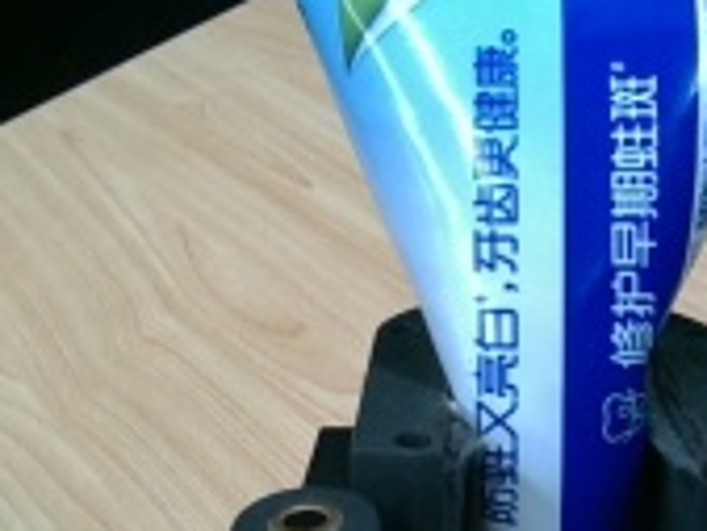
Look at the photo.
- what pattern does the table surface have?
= light wood grain
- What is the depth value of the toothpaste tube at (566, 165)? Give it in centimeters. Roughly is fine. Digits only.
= 7
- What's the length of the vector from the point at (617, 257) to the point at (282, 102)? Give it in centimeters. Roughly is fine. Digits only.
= 43
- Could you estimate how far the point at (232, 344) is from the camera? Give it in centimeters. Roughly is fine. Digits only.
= 37
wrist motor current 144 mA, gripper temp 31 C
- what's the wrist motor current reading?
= 144 mA
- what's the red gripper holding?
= The gripper is black, not red, and it's holding a tube with Chinese text on it.
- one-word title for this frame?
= Toothpaste
